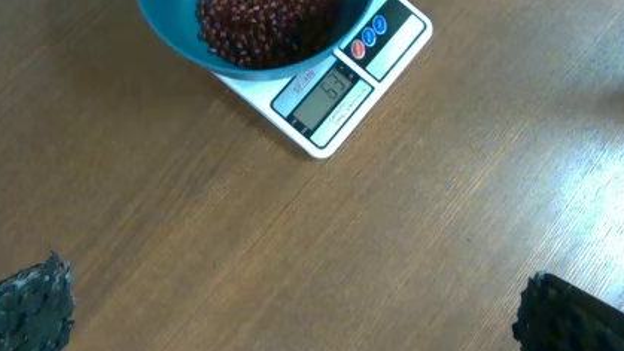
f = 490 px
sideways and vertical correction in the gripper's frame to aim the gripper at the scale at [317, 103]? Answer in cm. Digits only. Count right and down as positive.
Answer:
1.2, 8.3
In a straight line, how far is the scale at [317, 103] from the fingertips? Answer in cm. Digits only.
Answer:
29.6
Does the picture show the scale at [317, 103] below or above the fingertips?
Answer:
above
